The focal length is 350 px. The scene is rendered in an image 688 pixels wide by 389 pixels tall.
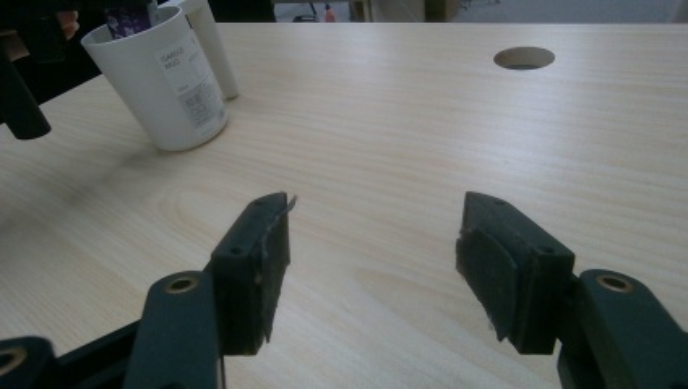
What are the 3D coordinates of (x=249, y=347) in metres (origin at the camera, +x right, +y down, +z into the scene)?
(-0.020, 0.032, 0.074)

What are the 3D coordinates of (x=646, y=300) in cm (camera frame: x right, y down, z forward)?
(5.2, 1.8, 6.1)

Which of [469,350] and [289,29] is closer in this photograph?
[469,350]

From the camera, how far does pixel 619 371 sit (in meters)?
0.05

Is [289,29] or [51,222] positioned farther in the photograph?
[289,29]

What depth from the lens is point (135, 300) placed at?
7.74 inches

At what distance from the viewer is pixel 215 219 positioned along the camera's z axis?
23.4 cm

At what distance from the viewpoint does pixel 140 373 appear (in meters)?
0.05

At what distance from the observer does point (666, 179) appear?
0.621 feet

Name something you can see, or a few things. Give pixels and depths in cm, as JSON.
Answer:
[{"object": "cup", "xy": [156, 83], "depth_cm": 26.2}]

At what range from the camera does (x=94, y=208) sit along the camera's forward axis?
26.9cm

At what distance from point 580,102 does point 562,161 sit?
7.1cm

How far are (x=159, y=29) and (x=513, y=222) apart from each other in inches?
10.39

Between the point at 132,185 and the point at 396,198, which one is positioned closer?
the point at 396,198

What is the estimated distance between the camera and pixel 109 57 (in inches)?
9.67

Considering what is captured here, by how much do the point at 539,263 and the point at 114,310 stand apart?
21.4 cm

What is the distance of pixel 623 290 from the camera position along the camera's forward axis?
0.06m

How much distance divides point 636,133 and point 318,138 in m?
0.21
